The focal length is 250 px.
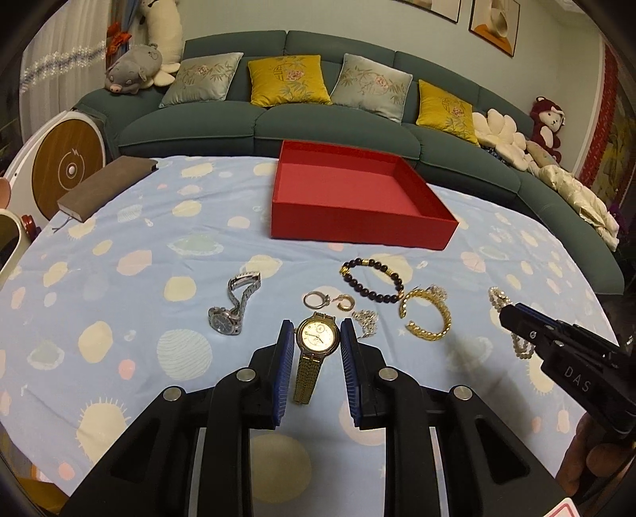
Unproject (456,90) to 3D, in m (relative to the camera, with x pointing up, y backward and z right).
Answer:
(1.230, -1.183, 0.957)

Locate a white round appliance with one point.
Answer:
(67, 170)

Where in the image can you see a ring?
(315,298)

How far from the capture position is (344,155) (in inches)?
17.47

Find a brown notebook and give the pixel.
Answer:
(105, 184)

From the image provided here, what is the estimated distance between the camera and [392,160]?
455 mm

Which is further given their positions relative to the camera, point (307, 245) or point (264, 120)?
point (264, 120)

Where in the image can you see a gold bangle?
(427, 315)

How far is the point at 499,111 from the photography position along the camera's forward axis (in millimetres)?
1237

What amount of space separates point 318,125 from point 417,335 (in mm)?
914

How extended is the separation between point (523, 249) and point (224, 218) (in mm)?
556

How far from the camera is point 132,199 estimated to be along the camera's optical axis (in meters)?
0.312

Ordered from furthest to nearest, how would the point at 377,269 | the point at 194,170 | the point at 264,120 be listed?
the point at 264,120 → the point at 194,170 → the point at 377,269

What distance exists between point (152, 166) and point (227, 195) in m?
0.222

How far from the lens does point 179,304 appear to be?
7.90 inches

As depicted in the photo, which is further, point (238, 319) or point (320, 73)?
point (320, 73)

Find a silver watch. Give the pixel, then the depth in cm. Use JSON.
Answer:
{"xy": [238, 308], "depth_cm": 20.5}

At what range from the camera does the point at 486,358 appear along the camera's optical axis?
201mm

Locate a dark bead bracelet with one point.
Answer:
(371, 278)

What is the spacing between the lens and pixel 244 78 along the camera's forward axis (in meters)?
1.049

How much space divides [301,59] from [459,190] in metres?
1.112

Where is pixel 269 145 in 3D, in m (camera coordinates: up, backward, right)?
(0.486, -0.888, -0.200)

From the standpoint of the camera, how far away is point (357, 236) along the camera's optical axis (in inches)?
11.49
